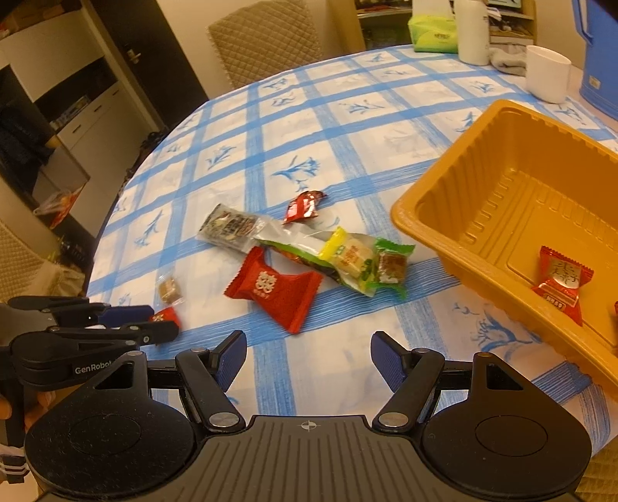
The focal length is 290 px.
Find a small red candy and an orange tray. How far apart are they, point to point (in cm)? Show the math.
Small red candy: at (286, 297), depth ≈ 20.9 cm
Orange tray: at (522, 182), depth ≈ 22.2 cm
Gap across the image ≈ 25.5 cm
Depth gap = 22.2 - 20.9 = 1.3 cm
Distance = √(gap across the image² + depth gap²) = √(25.5² + 1.3²) = 25.5 cm
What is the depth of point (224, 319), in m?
0.237
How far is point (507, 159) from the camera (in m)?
0.228
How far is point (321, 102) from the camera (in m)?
0.415
